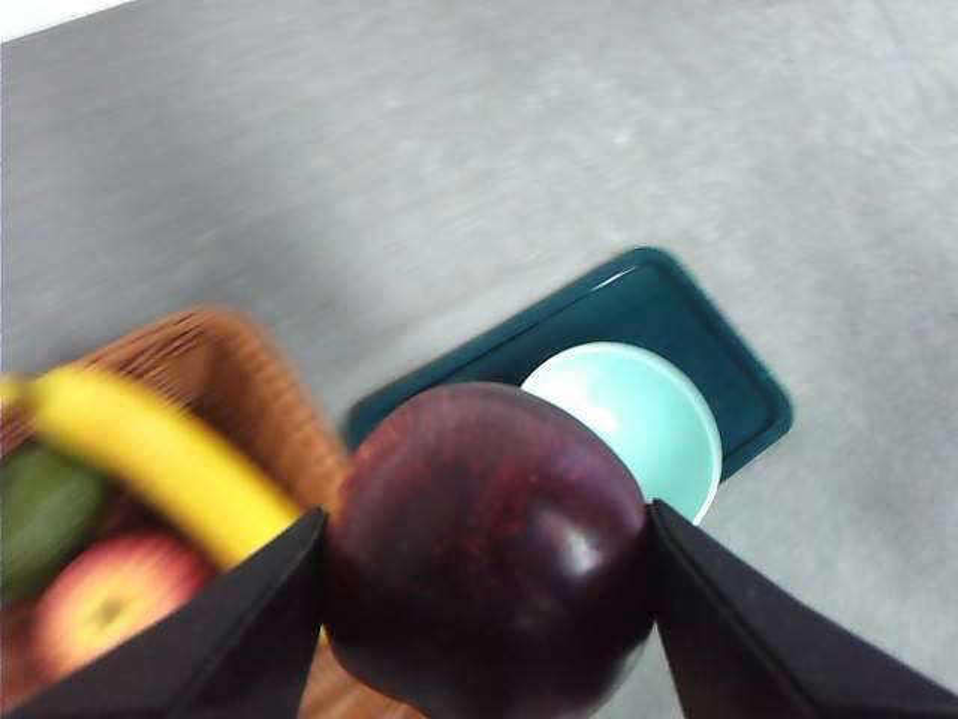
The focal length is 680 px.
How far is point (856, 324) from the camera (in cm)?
50.6
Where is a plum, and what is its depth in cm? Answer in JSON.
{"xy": [487, 565], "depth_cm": 9.2}
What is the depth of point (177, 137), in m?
0.473
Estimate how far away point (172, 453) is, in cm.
33.7
